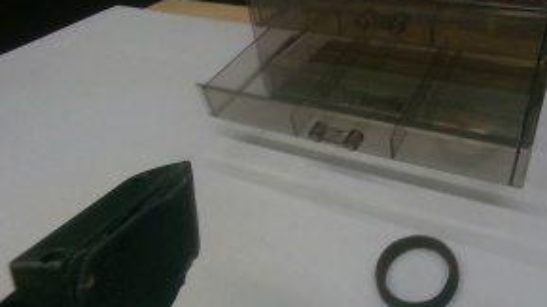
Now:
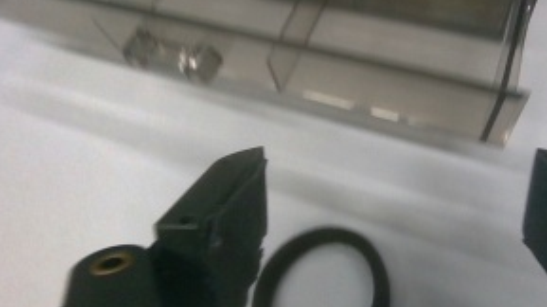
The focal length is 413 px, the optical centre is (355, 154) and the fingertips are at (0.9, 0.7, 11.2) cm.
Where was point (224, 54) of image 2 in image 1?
[364, 134]
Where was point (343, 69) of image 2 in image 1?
[432, 140]
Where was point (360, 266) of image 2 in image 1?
[438, 260]
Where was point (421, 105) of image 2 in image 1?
[470, 166]
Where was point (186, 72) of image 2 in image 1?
[344, 142]
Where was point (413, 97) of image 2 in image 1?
[466, 161]
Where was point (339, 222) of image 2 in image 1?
[425, 234]
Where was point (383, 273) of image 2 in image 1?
[454, 261]
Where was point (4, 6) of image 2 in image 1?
[228, 108]
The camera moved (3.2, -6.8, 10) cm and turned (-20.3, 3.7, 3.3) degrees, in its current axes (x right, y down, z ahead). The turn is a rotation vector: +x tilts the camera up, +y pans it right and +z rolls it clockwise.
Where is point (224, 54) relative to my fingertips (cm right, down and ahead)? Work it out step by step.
In image 1: (364, 134)
Lens distortion: small
With the camera's turn undone = (364, 134) rotated by (20.3, -3.7, -3.3) degrees = (331, -22)
Parallax in x = 331 − 224 = 107 px
Pixels from centre = 331 − 355 = -24 px
Depth = (focal length × move right − pixels from centre × move ahead) ÷ parallax = (413 × 3.2 − (-24) × 10) ÷ 107 = (1321.6 − (-240)) ÷ 107 = 1561.6 ÷ 107 = 14.6 cm
Right of the camera = (x − centre x) × depth ÷ focal length = (224 − 355) × 14.6 ÷ 413 = -4.6 cm
Down from the camera = (y − centre y) × depth ÷ focal length = (54 − 154) × 14.6 ÷ 413 = -3.5 cm
Offset = (right, down, depth) − fingertips = (-4.6, -3.5, 14.6) − (0.9, 0.7, 11.2) = (-5.5, -4.2, 3.4) cm
Between the fingers? no
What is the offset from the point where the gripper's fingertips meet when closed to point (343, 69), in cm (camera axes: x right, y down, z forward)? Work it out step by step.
In image 1: (432, 140)
Lens distortion: small
With the camera's turn undone = (432, 140) rotated by (20.3, -3.7, -3.3) degrees = (404, -18)
Parallax in y = -18 − 69 = -87 px
Pixels from centre = -18 − 154 = -172 px
Depth = (focal length × move down − pixels from centre × move ahead) ÷ parallax = (413 × (-6.8) − (-172) × 10) ÷ (-87) = (-2808.4 − (-1720)) ÷ (-87) = -1088.4 ÷ (-87) = 12.5 cm
Right of the camera = (x − centre x) × depth ÷ focal length = (343 − 355) × 12.5 ÷ 413 = -0.4 cm
Down from the camera = (y − centre y) × depth ÷ focal length = (69 − 154) × 12.5 ÷ 413 = -2.6 cm
Offset = (right, down, depth) − fingertips = (-0.4, -2.6, 12.5) − (0.9, 0.7, 11.2) = (-1.3, -3.3, 1.3) cm
Between the fingers? no
